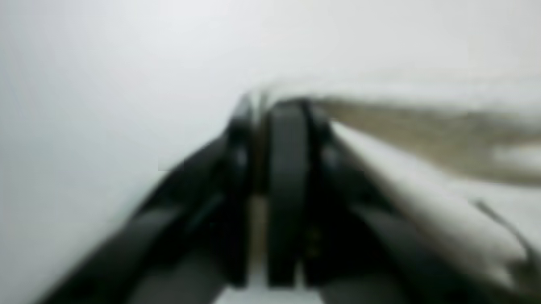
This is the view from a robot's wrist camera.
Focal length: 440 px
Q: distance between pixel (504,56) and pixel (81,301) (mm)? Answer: The distance is about 284 mm.
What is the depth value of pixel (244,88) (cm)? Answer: Estimated at 21.3 cm.
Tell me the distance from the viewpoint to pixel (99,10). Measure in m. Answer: Around 0.190 m.
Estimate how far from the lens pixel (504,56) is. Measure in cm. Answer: Maybe 27.2 cm.
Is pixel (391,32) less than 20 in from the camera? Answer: yes
